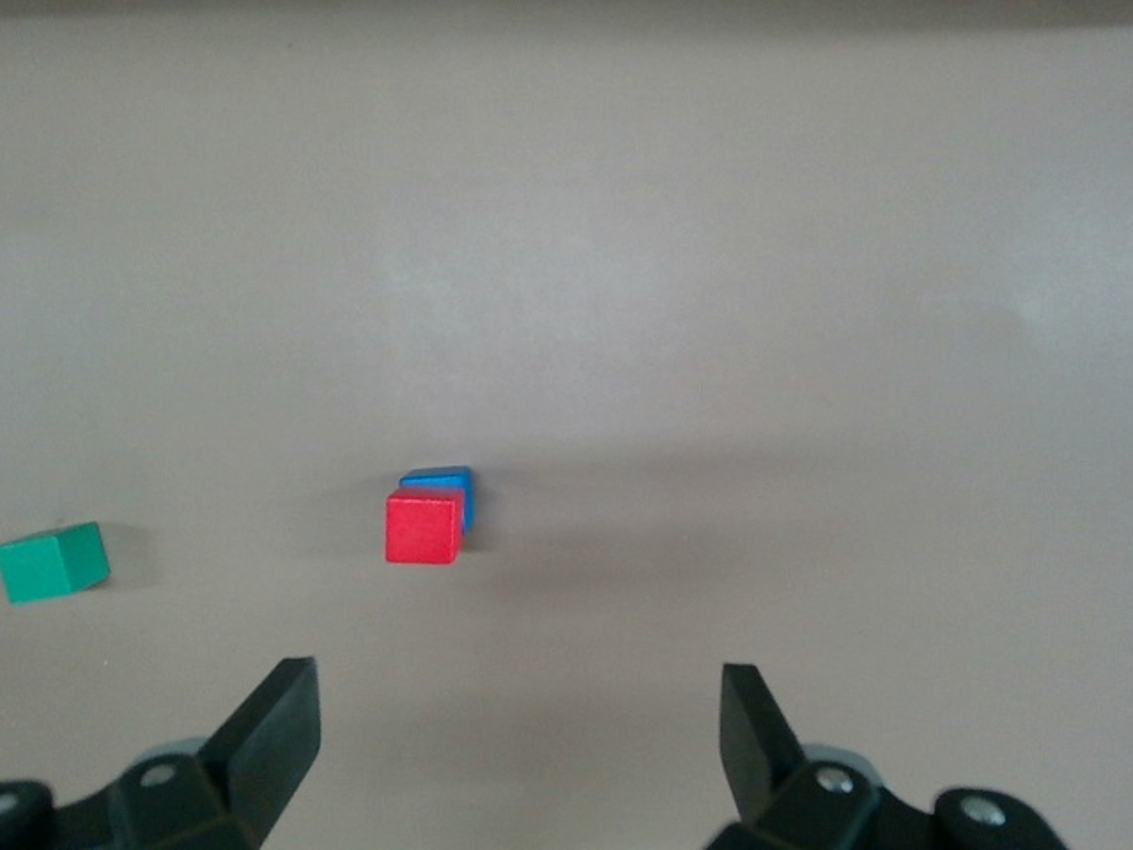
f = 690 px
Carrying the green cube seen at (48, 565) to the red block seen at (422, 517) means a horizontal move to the right in the frame.
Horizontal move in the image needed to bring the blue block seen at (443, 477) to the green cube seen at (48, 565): left.
